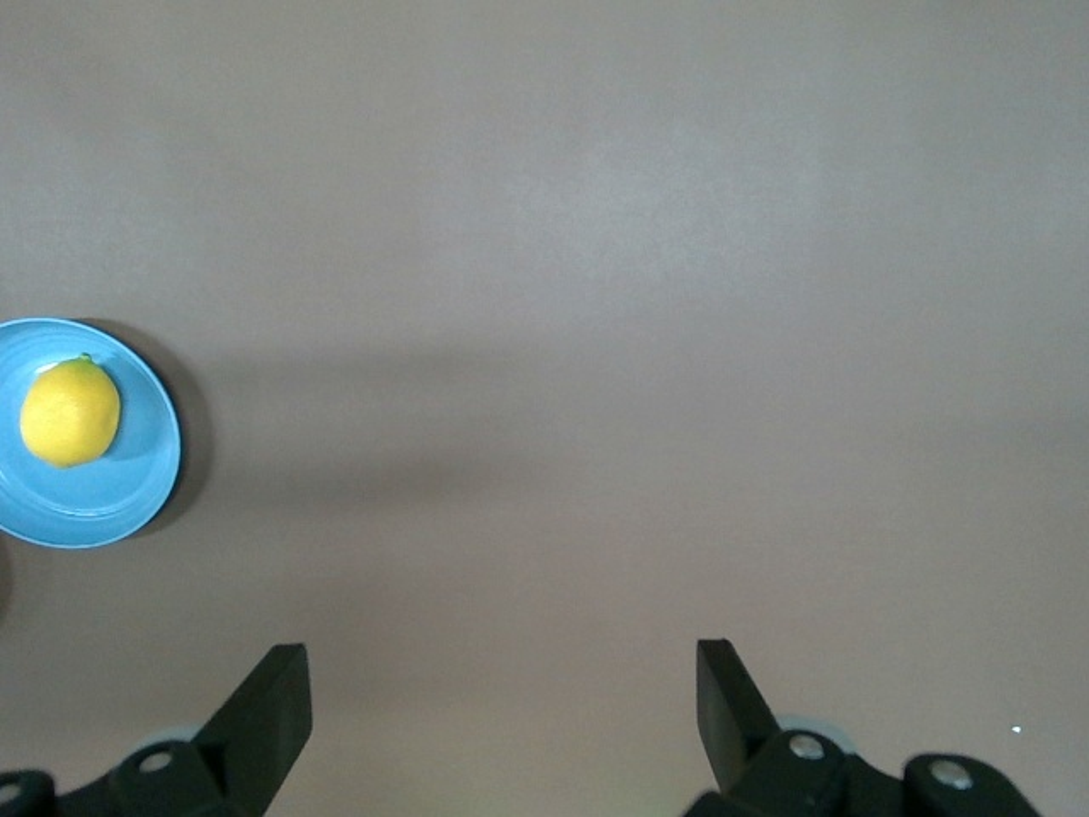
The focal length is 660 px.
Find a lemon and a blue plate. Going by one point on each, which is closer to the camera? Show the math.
Lemon: at (70, 416), depth ≈ 50.7 cm
Blue plate: at (85, 506), depth ≈ 57.5 cm
Depths: 50.7 < 57.5
Closer to the camera: lemon
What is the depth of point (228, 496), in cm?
58.8
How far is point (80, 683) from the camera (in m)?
0.621
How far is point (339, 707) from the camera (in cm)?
63.1
